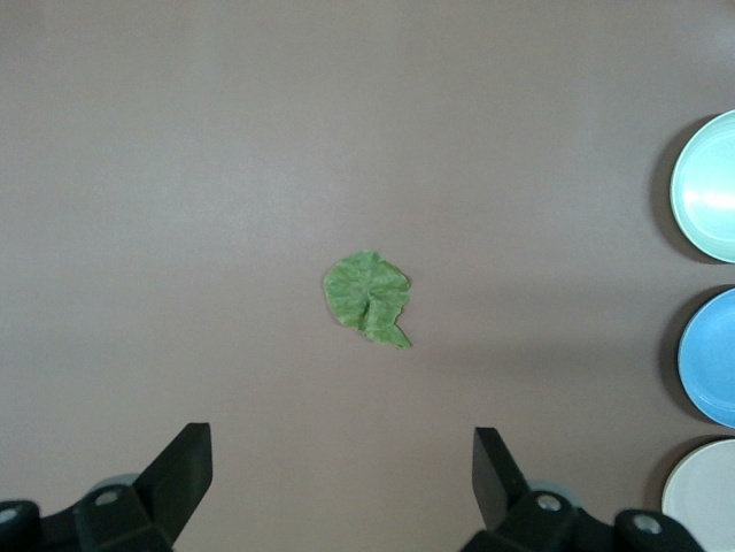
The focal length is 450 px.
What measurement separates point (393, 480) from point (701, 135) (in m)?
0.620

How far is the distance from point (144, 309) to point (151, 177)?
187 millimetres

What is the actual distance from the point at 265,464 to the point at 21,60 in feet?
2.155

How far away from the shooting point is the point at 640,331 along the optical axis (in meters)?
0.611

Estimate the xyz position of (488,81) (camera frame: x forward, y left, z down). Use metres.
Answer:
(0.587, -0.156, -0.265)

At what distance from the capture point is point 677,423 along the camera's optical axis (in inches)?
24.45

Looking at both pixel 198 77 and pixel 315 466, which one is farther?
pixel 315 466

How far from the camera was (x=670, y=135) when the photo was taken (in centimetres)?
58.5

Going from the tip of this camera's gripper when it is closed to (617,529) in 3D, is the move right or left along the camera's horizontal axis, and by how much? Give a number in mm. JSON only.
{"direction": "right", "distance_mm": 65}

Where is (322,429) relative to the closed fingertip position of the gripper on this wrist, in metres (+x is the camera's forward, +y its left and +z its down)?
(0.476, 0.060, 0.152)

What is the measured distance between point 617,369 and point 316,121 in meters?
0.538

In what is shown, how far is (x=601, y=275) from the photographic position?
0.606m

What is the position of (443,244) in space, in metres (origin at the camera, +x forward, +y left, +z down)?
(0.610, -0.100, -0.050)

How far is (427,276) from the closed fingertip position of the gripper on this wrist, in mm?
465

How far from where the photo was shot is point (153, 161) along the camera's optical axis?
2.011ft

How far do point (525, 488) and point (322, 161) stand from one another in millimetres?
545

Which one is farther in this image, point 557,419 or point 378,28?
point 557,419

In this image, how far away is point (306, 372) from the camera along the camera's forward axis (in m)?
0.634

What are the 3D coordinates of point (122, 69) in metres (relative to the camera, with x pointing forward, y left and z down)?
(0.603, 0.340, -0.289)

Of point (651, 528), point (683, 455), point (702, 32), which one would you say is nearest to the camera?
point (651, 528)

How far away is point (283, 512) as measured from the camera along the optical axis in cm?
65.5

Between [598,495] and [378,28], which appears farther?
[598,495]

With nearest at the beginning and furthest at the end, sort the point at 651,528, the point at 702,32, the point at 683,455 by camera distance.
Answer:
the point at 651,528 < the point at 702,32 < the point at 683,455

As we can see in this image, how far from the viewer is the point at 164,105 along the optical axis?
1.985ft

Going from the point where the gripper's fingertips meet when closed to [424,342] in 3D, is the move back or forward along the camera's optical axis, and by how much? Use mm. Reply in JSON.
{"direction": "forward", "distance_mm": 460}

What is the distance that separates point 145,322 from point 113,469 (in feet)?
0.759

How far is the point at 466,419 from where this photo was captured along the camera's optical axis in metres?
0.632
